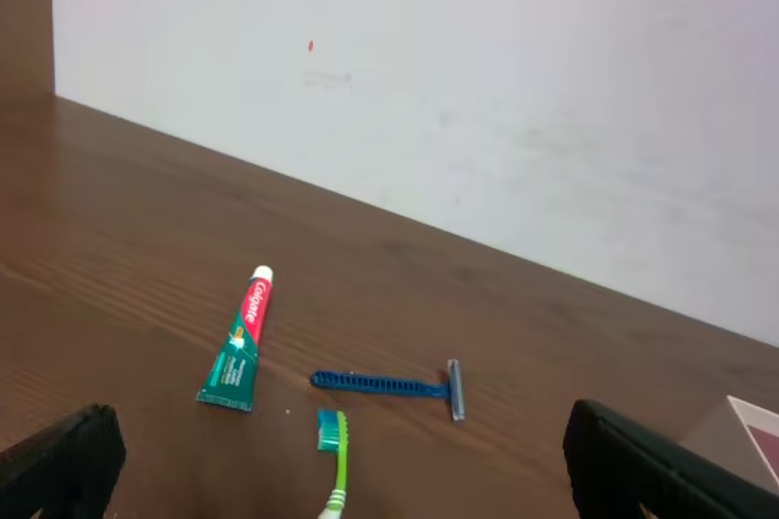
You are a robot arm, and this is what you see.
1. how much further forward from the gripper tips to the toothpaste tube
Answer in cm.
Roughly 16 centimetres
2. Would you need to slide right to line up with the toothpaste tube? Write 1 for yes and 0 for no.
0
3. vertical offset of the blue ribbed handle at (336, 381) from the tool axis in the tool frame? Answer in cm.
15 centimetres down
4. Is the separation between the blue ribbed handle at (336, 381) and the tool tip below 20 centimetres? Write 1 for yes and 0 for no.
0
